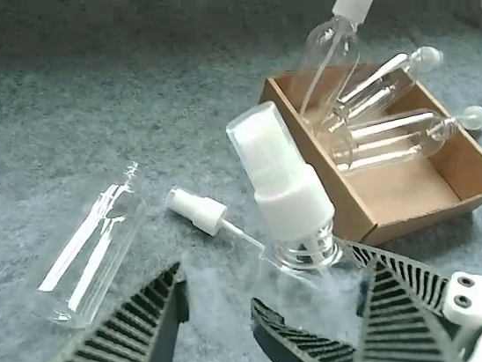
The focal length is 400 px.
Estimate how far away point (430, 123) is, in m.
0.36
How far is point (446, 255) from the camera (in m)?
0.32
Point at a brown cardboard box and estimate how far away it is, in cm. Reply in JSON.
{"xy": [383, 203], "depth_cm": 33.2}
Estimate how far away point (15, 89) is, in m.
0.32
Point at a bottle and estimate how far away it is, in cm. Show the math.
Position in the image: (408, 136)
Edge pixels: (401, 114), (411, 158)
Apparent span = sqrt((411 - 401)^2 + (158 - 114)^2) = 45 px
Real span: about 4.5 cm
Depth = focal length * real span / apparent span = 400 * 4.5 / 45 = 40.0 cm
